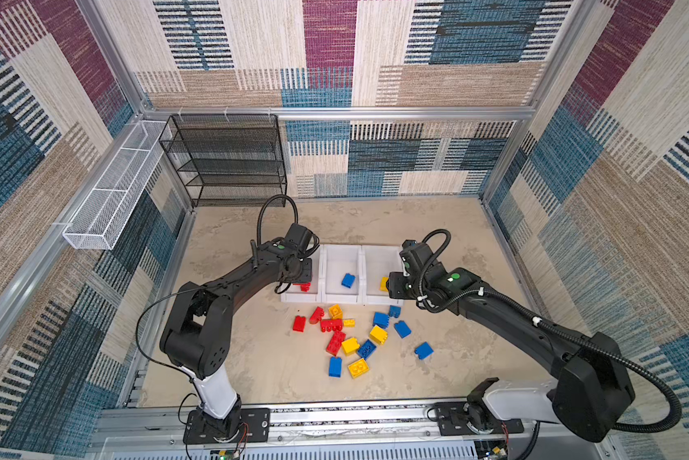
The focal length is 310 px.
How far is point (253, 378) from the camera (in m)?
0.821
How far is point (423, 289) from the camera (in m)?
0.621
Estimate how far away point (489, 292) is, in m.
0.550
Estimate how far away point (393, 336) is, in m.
0.885
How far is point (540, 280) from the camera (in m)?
0.971
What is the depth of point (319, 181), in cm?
120.6
